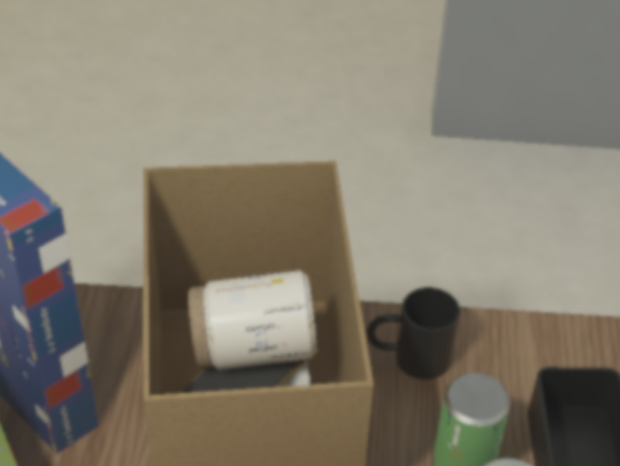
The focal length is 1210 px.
From this vantage point, how far off is the bin near (584, 437) in cm? Leave out the unit.
Answer:
130
Distance of pixel (222, 376) from the lens in cm? Leave out the unit.
Answer:
123
Say the depth of pixel (615, 97). Give it in cm. Leave out the unit.
Answer:
280
the depth at pixel (575, 242) in cm? Leave out the unit.
Answer:
269
